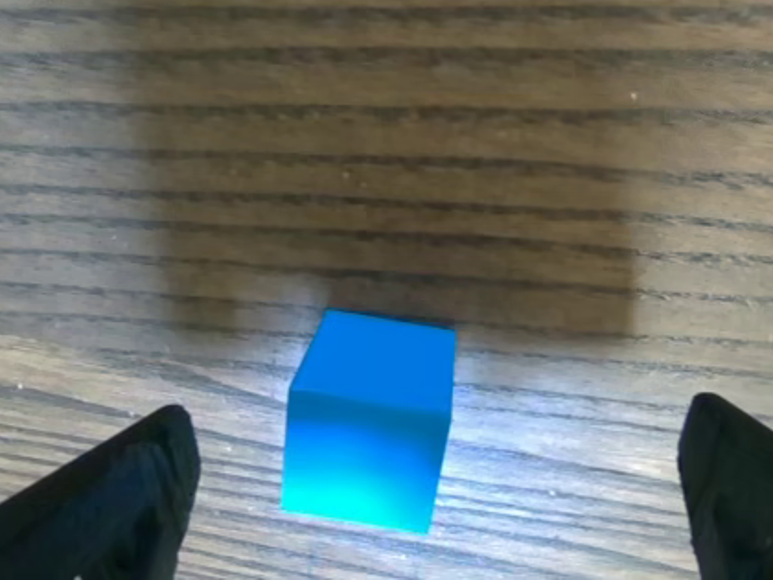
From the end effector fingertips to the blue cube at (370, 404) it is 0.4 in.
